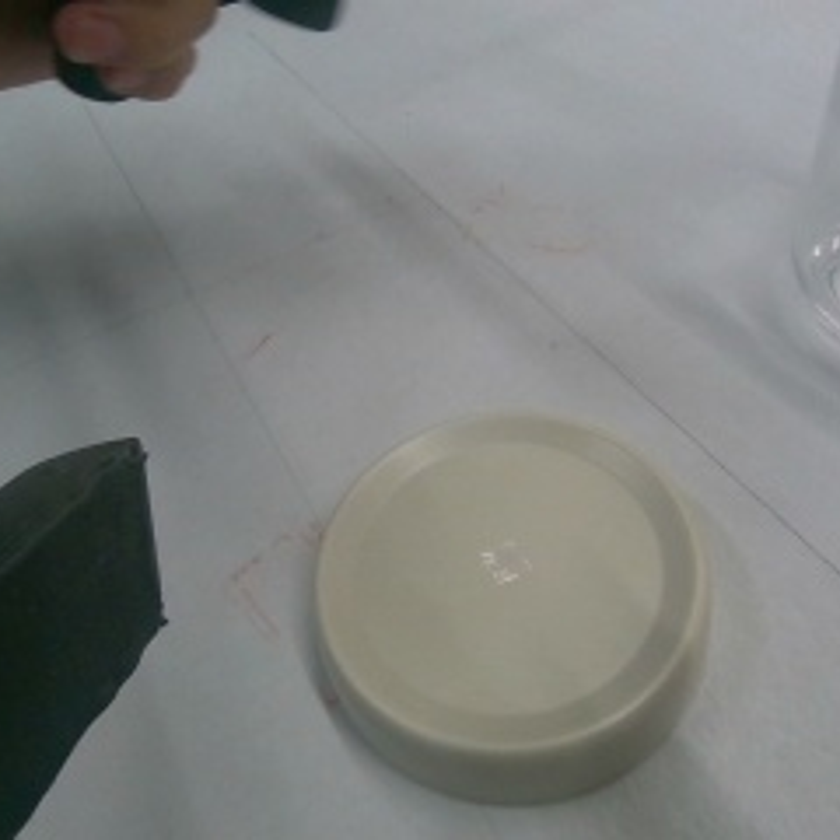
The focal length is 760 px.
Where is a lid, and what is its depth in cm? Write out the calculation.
Position in the image: (509, 593)
Edge pixels: (316, 609), (708, 609)
Apparent size = 708 - 316 = 392 px
Real size ≈ 7.9 cm
Distance from the camera = focal length × real size / apparent size = 760 × 7.9 / 392 = 15.3 cm
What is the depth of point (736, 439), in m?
0.197
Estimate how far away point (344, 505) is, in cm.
17.3
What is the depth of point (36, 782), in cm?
6.4
